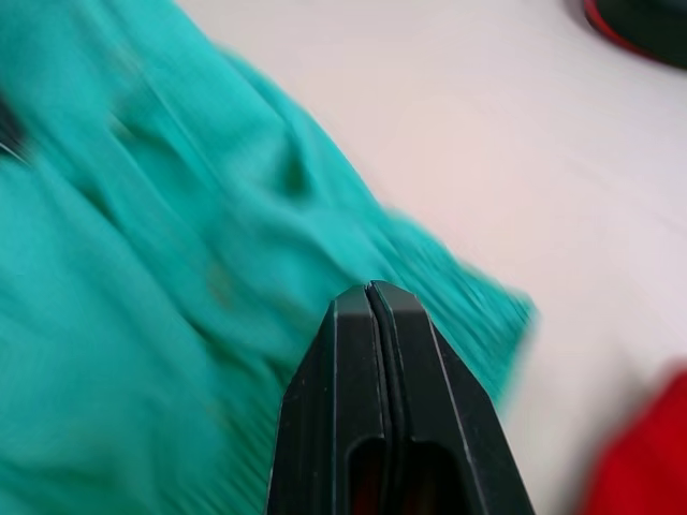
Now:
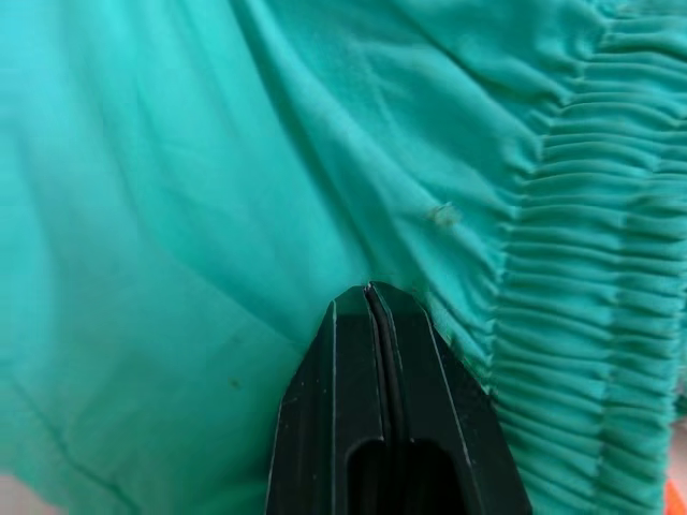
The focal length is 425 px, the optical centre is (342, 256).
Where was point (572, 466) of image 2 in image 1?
out of view
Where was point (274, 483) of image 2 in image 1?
on the gripper
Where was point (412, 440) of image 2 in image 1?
on the gripper
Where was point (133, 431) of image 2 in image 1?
out of view
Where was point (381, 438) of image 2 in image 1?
on the gripper
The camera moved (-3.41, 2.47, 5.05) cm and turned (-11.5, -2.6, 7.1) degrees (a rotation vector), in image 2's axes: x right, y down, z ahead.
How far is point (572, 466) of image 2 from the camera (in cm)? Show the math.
Match in image 1: out of view, so can't triangulate
Estimated depth ≈ 7.1 cm
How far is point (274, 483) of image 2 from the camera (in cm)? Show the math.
Match in image 1: it moves with the camera, so can't triangulate
Estimated depth ≈ 5.8 cm
